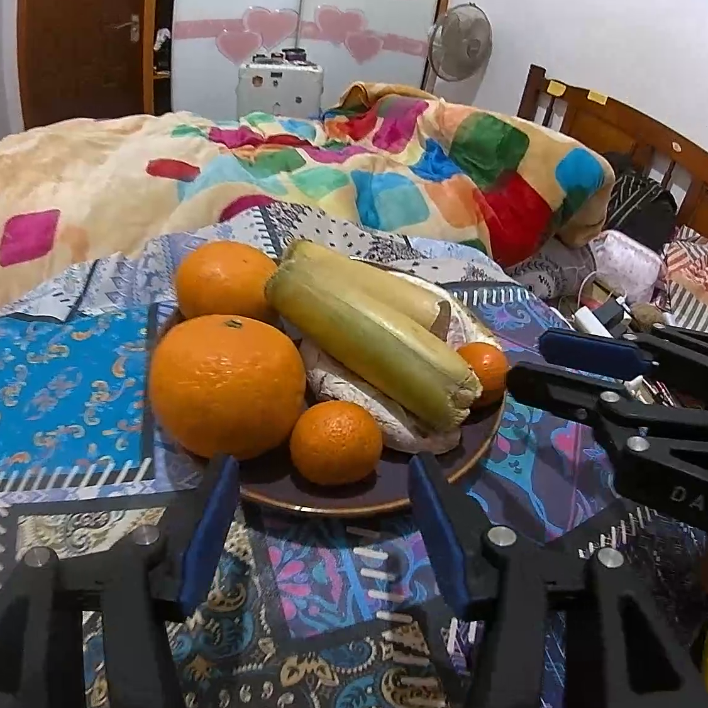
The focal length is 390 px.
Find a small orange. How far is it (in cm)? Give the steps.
Pixel: (336, 444)
Endpoints: (290, 442), (381, 442)
Apparent span = 381 - 290 = 91 px
True span ≈ 3.6 cm
Depth = focal length * true span / apparent span = 390 * 3.6 / 91 = 15.4 cm
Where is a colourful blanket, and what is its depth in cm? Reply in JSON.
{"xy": [493, 185], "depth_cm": 58.4}
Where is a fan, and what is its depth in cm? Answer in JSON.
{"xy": [454, 49], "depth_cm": 119.5}
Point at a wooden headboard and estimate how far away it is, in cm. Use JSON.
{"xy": [612, 126], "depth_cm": 88.3}
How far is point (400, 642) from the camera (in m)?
0.121
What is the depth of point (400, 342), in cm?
15.9
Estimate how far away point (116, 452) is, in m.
0.170
